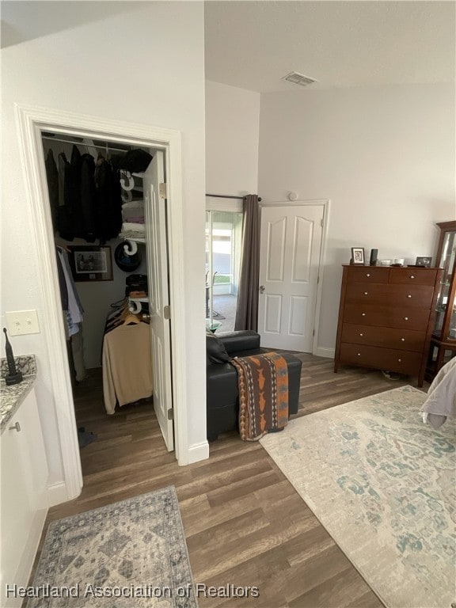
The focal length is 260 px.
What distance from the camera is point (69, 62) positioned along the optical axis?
1221mm

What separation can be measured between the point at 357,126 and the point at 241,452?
12.6 feet

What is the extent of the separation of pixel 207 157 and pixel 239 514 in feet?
12.0

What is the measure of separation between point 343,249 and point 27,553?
3879 millimetres

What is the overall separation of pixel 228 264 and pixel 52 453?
3.93m

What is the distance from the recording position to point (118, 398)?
7.86 feet

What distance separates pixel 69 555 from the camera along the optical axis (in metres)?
1.32

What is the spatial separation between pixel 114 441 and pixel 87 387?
100cm

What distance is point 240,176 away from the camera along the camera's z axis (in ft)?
11.9

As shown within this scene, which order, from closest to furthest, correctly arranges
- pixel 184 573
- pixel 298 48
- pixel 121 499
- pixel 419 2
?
pixel 184 573, pixel 121 499, pixel 419 2, pixel 298 48

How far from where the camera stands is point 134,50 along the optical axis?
51.8 inches

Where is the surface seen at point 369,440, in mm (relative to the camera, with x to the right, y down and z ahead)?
(1162, 1123, 2145)

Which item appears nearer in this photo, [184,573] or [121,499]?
[184,573]

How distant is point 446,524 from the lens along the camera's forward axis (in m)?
1.50

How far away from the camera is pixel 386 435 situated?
220cm

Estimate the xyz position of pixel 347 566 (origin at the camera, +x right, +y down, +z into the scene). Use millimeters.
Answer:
(597, 1314, 1306)

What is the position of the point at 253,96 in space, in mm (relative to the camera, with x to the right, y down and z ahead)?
(339, -2726, 3434)

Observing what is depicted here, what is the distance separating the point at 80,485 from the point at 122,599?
70 cm

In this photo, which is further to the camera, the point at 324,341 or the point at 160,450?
the point at 324,341

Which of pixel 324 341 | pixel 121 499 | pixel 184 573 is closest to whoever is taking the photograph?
pixel 184 573

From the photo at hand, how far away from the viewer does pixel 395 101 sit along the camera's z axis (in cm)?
303

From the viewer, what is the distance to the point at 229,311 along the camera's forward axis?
230 inches

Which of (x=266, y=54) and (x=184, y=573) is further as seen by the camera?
(x=266, y=54)
